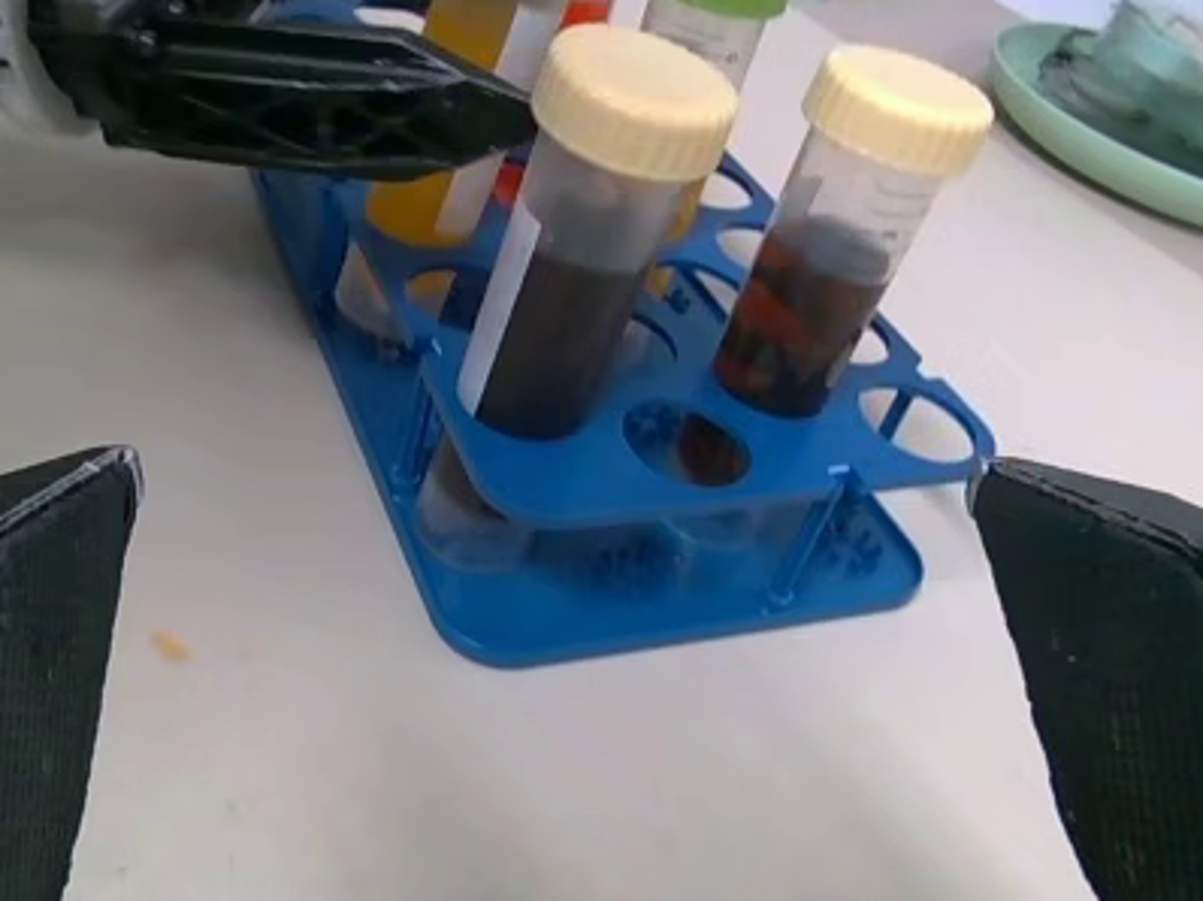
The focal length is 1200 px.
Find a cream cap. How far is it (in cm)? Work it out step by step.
Pixel: (627, 101)
Edge pixels: (543, 72), (725, 137)
Span in the image = sqrt((725 - 543)**2 + (137 - 72)**2) = 193 px
Actual span ~ 3.2 cm
Distance = focal length * actual span / span in the image = 1200 * 3.2 / 193 = 19.9 cm
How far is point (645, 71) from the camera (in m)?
0.197
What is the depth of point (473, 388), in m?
0.232
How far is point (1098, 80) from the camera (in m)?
0.559
